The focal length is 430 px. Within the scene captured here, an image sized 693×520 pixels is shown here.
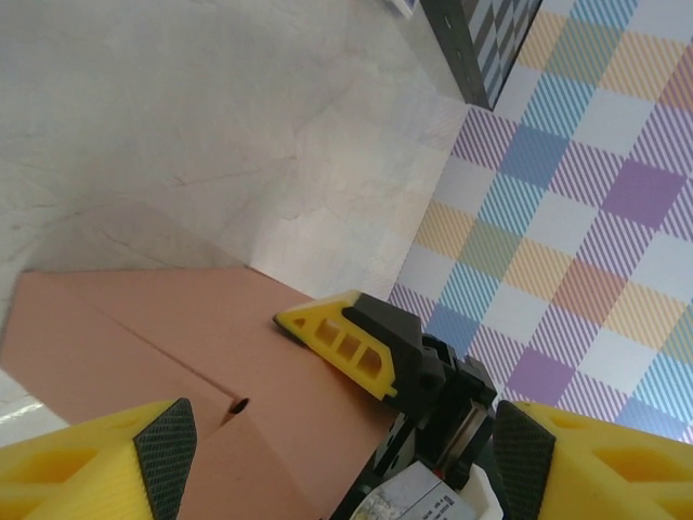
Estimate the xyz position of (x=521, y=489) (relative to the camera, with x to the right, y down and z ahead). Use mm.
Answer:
(35, 43, 80)

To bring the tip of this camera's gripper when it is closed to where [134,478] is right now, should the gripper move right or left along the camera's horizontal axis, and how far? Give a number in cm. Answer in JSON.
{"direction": "left", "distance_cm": 3.4}

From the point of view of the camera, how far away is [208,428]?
133 millimetres

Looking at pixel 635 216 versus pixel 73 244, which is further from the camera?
pixel 635 216

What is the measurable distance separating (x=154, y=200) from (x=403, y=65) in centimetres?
27.4

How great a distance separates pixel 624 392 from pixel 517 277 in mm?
253

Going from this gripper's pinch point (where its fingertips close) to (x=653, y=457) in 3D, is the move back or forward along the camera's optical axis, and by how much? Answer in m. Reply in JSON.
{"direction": "back", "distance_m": 0.026}

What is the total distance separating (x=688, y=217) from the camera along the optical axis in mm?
643

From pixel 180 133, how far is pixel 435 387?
0.512 feet

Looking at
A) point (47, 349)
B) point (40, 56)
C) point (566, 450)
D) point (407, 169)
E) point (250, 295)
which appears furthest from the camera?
point (407, 169)

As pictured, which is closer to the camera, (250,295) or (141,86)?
(141,86)

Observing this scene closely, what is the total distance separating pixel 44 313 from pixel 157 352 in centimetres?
5.0

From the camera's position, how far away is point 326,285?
0.457 m

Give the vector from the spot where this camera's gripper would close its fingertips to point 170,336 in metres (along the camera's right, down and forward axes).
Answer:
(-0.063, -0.008, 0.063)

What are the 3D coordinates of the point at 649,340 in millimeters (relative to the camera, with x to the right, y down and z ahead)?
(499, 128, 679)

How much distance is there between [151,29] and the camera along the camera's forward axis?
0.160m

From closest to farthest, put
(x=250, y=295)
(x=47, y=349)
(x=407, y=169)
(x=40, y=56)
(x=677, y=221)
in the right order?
(x=40, y=56) → (x=47, y=349) → (x=250, y=295) → (x=407, y=169) → (x=677, y=221)

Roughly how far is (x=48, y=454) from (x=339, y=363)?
0.390 ft

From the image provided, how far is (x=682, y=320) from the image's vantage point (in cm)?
65.9

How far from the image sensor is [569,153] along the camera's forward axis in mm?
697

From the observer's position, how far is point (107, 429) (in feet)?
0.240

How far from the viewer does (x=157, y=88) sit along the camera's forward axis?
173mm

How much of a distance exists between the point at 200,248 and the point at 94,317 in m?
0.096

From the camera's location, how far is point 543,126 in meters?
0.708

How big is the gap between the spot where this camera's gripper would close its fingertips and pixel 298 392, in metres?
0.064

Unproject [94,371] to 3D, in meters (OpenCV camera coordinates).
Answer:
(-0.088, 0.039, 0.152)

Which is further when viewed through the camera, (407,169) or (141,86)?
(407,169)
